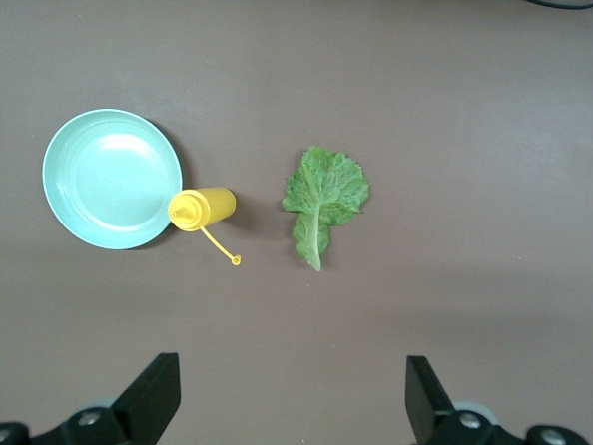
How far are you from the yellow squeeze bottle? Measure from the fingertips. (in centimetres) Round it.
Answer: 30
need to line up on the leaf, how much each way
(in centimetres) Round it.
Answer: 2 to the right, 6 up
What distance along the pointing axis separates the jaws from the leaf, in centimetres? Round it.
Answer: 39
